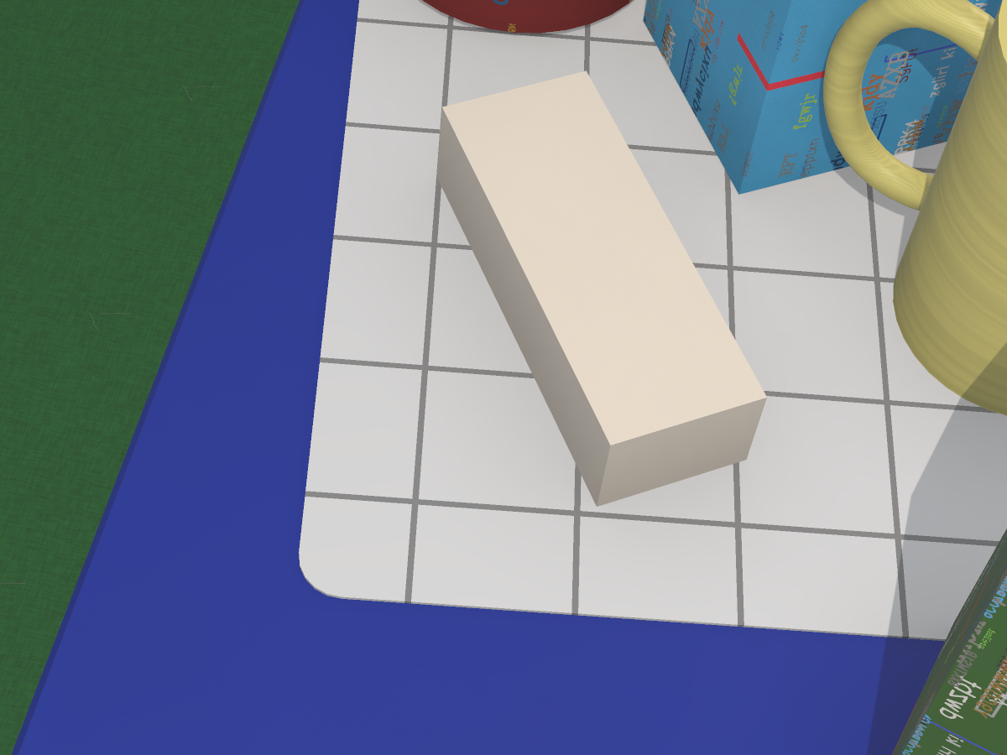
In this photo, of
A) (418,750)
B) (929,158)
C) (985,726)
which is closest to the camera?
(985,726)

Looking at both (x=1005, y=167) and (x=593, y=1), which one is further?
(x=593, y=1)

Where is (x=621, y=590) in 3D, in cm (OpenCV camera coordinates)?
(2.8, 5.1, 48.8)

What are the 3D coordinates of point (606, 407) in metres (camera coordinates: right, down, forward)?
(0.024, 0.007, 0.483)

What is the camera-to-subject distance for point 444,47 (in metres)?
0.583

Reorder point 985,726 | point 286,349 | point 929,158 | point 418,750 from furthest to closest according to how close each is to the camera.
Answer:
point 929,158 → point 286,349 → point 418,750 → point 985,726

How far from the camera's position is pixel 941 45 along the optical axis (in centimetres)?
53.7

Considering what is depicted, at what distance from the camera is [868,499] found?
0.508 m

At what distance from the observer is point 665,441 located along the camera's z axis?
0.487 m

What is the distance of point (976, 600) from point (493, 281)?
0.536 ft

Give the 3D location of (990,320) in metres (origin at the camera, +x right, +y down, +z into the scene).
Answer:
(0.120, -0.014, 0.501)

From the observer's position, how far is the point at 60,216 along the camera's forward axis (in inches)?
58.94

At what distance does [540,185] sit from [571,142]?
1.7 centimetres

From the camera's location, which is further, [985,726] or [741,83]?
[741,83]

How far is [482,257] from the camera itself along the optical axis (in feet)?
1.755

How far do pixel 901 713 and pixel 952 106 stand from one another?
0.586 ft

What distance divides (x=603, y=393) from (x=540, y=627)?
0.189ft

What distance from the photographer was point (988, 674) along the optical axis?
15.03 inches

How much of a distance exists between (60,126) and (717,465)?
3.704ft

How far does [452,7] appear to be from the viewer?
57.9 centimetres

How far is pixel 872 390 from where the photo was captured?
0.527 meters

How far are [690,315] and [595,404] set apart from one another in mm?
37

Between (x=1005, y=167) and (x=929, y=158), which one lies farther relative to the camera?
(x=929, y=158)
